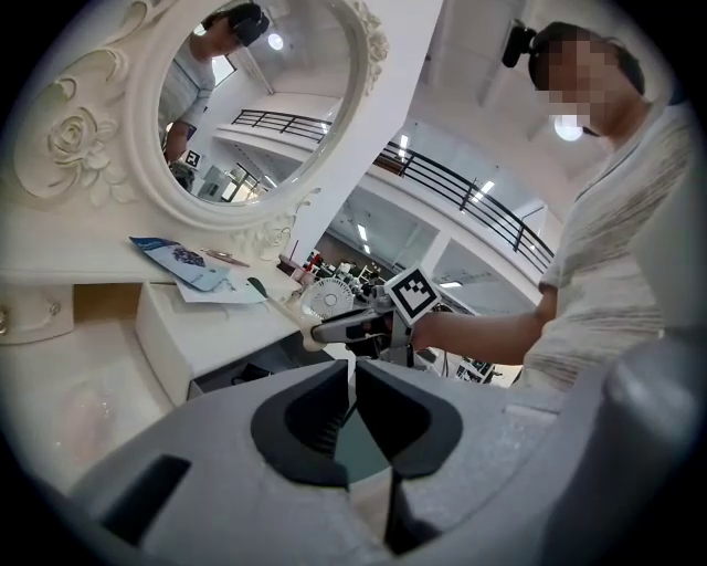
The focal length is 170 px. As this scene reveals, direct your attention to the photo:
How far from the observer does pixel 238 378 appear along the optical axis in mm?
188

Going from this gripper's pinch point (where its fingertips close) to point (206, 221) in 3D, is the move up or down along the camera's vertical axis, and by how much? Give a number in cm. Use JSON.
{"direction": "up", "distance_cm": 16.4}

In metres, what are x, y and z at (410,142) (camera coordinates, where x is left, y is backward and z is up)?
(-1.300, -3.133, 3.154)

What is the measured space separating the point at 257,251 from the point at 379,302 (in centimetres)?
40.5

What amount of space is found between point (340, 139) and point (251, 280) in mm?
498

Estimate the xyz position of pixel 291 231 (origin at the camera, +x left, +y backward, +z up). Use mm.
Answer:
(221, -553, 163)

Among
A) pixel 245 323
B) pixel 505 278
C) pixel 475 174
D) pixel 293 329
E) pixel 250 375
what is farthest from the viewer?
pixel 475 174

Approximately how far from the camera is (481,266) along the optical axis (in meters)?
2.686

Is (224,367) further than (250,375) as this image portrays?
No

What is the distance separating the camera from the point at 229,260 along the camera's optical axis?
33.7cm

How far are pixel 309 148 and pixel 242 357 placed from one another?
12.640 feet

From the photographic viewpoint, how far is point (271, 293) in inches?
17.04

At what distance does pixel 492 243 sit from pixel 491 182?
177.6 centimetres

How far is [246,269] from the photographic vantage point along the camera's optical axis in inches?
14.72

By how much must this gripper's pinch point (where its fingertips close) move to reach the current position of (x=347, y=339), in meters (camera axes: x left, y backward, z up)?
(0.018, -0.123, -0.036)

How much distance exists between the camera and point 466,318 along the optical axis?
9.47 inches

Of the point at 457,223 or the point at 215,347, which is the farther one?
the point at 457,223

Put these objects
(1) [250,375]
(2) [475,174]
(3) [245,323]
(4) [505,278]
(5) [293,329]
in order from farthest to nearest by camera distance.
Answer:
(2) [475,174]
(4) [505,278]
(5) [293,329]
(3) [245,323]
(1) [250,375]

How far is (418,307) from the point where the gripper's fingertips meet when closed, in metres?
0.136

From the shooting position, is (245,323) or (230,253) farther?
(230,253)

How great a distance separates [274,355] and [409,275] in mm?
285

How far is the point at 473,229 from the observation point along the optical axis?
2.382 metres

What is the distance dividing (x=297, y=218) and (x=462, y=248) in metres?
2.848

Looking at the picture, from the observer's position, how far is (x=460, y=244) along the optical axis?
2474 millimetres

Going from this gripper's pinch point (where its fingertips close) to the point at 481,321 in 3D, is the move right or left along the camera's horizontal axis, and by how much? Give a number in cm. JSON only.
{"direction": "right", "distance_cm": 20.0}

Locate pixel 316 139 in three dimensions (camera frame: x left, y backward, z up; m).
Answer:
(0.825, -3.001, 3.030)

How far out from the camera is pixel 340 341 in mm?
235
